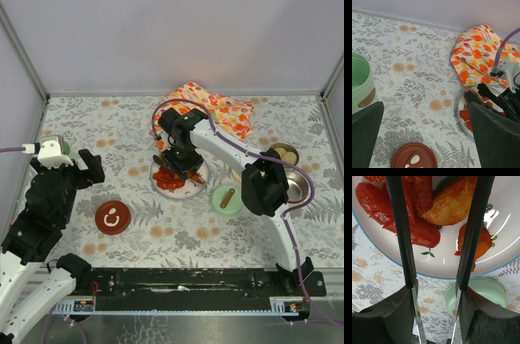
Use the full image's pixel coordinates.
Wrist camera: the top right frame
Input: How far across, left or right, is the dark red lid at <413, 160> from the jaws?
[1] 0.033 meters to the right
[2] 0.033 meters to the left
Output: [2]
Input: Determine the axial distance between the fingertips and the dark red lid at <413, 160>. (Unit: m)
Output: 0.012 meters
